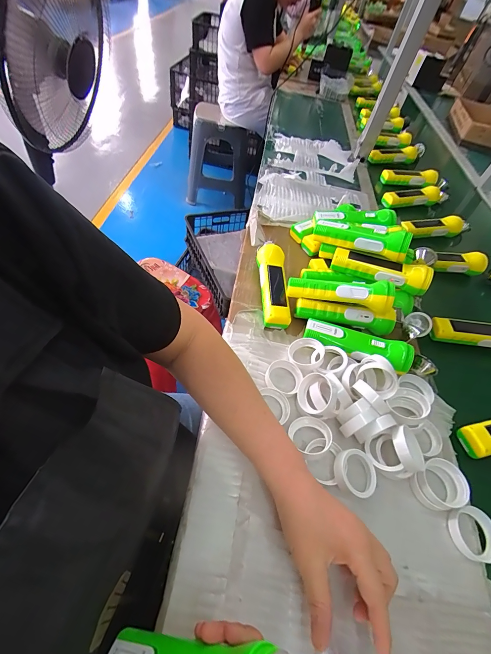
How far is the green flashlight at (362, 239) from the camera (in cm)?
51.6
